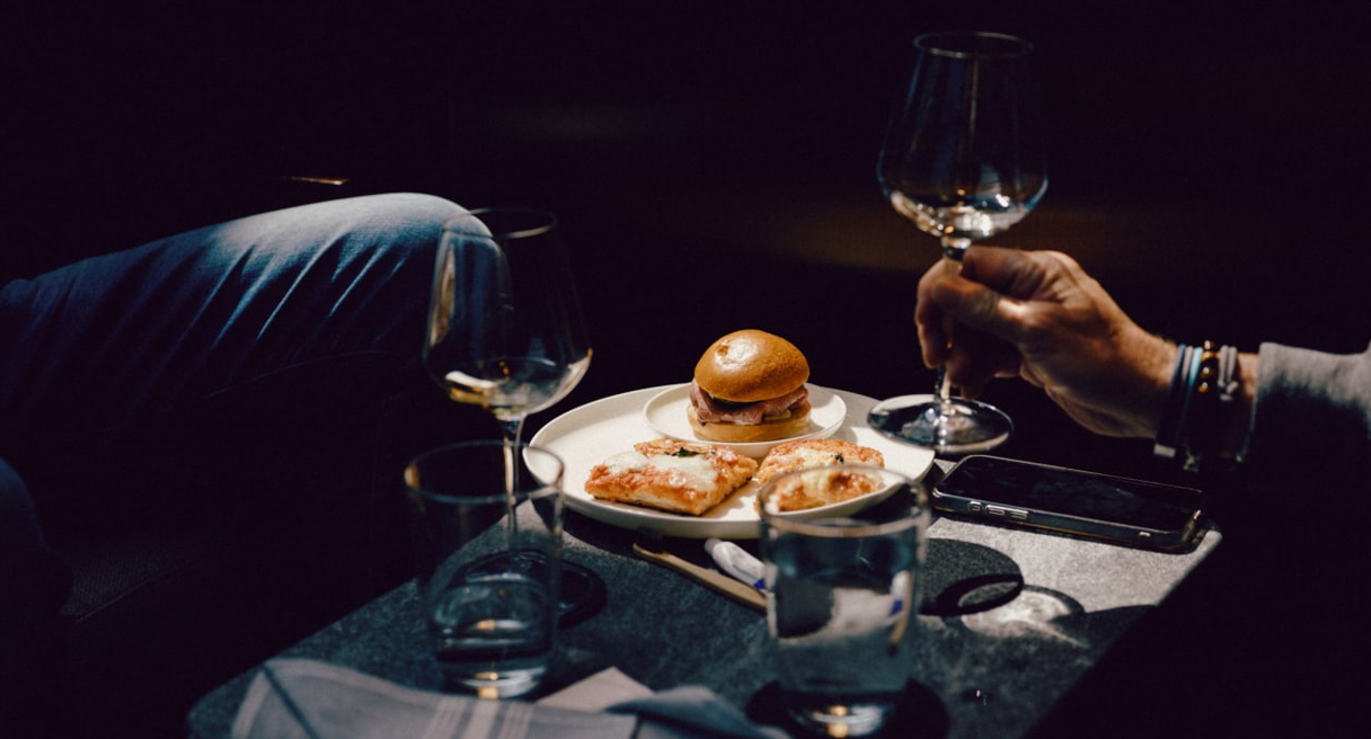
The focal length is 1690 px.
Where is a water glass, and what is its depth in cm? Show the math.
Location: (489, 562)
Opposite edges: (481, 442), (498, 696)
Size in pixels = √((498 - 481)² + (696 - 442)²) = 255 px
Real size ≈ 11.1 cm
Distance from the camera = focal length × real size / size in pixels = 1690 × 11.1 / 255 = 73.6 cm
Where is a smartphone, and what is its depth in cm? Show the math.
Location: (1072, 500)
Opposite edges: (935, 484), (1204, 523)
Size in pixels = √((1204 - 935)² + (523 - 484)²) = 272 px
Real size ≈ 14.0 cm
Distance from the camera = focal length × real size / size in pixels = 1690 × 14.0 / 272 = 87.0 cm
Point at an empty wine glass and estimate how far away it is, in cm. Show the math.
Location: (958, 194)
Opposite edges: (943, 453), (975, 33)
Size in pixels = √((975 - 943)² + (453 - 33)²) = 421 px
Real size ≈ 19.4 cm
Distance from the camera = focal length × real size / size in pixels = 1690 × 19.4 / 421 = 77.9 cm
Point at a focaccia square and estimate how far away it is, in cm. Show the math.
Location: (671, 475)
Opposite edges: (585, 480), (755, 471)
Size in pixels = √((755 - 585)² + (480 - 471)²) = 170 px
Real size ≈ 8.7 cm
Distance from the camera = focal length × real size / size in pixels = 1690 × 8.7 / 170 = 86.5 cm
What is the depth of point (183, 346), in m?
0.996
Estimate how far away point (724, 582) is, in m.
0.795
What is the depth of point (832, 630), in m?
0.699
